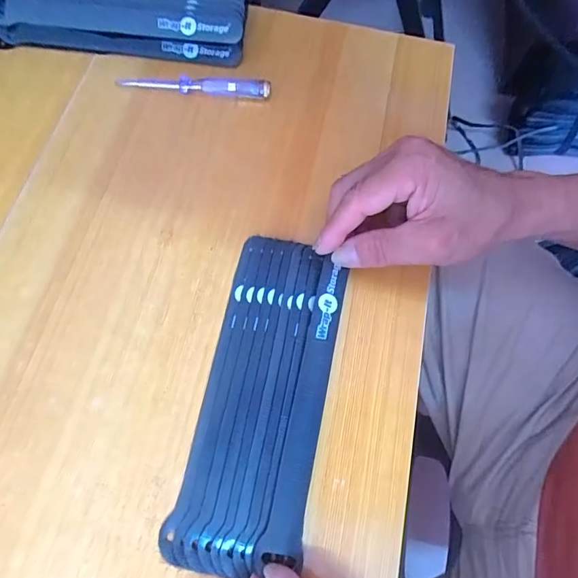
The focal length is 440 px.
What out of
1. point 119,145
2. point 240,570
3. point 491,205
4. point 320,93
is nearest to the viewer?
point 240,570

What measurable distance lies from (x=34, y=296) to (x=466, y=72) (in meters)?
1.046

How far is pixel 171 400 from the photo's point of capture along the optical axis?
26.8 cm

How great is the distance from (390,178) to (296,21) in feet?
0.740

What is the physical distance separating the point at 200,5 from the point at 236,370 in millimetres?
287

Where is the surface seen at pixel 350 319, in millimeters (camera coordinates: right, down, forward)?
(41, 21, 289)

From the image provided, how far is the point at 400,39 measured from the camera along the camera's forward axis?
386 millimetres

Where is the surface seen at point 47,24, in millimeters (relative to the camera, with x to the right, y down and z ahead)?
(-195, -214, 351)

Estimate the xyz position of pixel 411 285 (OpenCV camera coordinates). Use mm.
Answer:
(84, -2, 300)

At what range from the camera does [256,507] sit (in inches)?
9.66

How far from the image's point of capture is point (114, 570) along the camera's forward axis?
0.235 metres

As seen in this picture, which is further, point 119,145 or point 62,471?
point 119,145

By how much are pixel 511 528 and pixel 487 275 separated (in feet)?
0.652

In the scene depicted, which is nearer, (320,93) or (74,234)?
(74,234)

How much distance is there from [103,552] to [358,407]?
16.5cm

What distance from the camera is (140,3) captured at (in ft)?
1.147

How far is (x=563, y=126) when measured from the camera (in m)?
0.912

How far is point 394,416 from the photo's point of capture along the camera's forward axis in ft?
0.904

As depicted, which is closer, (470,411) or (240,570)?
(240,570)

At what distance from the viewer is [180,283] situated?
0.987 ft

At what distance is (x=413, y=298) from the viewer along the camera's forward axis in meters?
0.300

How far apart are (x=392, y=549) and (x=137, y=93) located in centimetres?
36.6

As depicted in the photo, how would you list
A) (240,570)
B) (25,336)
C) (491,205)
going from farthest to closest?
1. (25,336)
2. (491,205)
3. (240,570)
